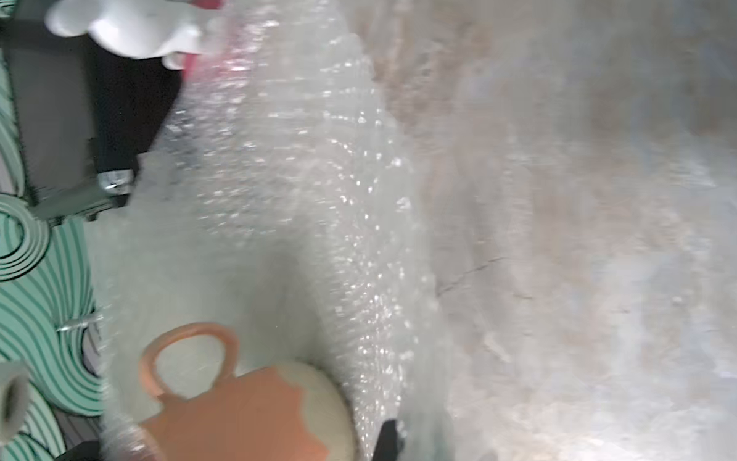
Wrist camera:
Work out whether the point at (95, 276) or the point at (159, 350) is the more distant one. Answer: point at (95, 276)
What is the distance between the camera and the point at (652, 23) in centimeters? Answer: 12.2
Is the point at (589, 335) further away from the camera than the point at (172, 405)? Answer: No.
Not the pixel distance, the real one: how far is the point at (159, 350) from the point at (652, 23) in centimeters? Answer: 26.2
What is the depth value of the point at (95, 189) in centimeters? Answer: 32.5
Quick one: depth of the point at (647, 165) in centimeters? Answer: 13.0
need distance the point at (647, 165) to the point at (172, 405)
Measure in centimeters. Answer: 23.1
